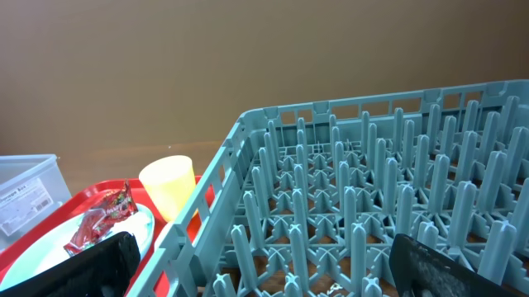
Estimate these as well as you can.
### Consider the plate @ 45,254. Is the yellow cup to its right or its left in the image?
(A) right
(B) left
(A)

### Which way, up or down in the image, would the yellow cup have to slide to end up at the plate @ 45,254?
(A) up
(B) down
(B)

